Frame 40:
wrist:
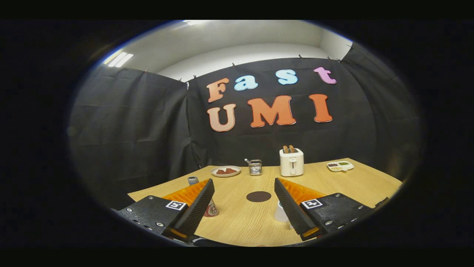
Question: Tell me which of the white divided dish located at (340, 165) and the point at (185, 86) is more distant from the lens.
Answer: the point at (185, 86)

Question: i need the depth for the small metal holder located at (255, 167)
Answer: 72.1 centimeters

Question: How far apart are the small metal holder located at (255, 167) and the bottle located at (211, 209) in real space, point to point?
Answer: 45.5 centimeters

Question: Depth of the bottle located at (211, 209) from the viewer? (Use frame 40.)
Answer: 30.7 centimeters

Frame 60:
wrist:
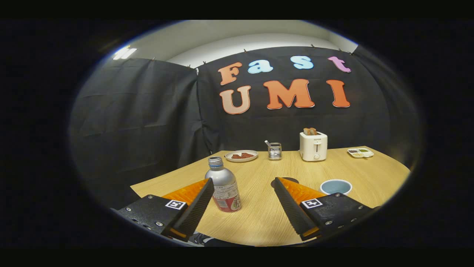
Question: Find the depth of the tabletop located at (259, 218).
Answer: 22.9 centimeters

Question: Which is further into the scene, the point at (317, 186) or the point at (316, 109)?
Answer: the point at (316, 109)

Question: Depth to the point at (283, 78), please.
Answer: 79.5 centimeters

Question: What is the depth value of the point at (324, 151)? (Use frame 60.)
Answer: 48.1 centimeters

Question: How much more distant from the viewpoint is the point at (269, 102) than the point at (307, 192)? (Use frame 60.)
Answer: 79.9 centimeters

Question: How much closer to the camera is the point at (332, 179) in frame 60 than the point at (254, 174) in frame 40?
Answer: 37.9 centimeters

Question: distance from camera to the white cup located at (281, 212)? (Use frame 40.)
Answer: 24.2 centimeters

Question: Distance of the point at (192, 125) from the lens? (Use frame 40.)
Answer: 120.1 centimeters

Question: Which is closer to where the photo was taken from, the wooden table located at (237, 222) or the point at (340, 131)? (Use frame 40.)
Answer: the wooden table located at (237, 222)

